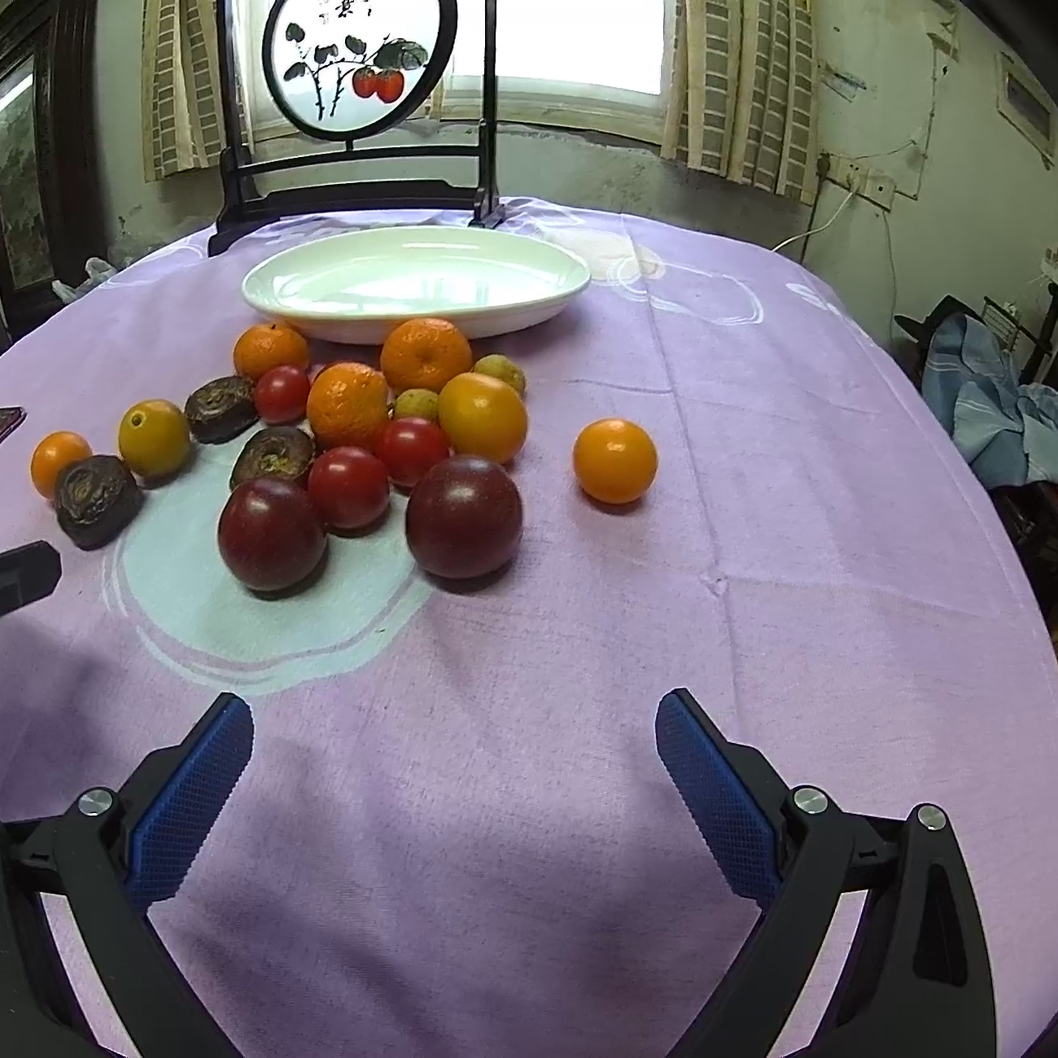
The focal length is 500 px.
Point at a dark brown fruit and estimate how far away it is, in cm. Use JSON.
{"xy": [465, 509], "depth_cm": 15.3}
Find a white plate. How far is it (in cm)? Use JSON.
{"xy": [347, 288], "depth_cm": 35.3}
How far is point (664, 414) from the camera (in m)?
0.247
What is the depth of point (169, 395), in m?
0.265
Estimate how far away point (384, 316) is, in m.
0.238
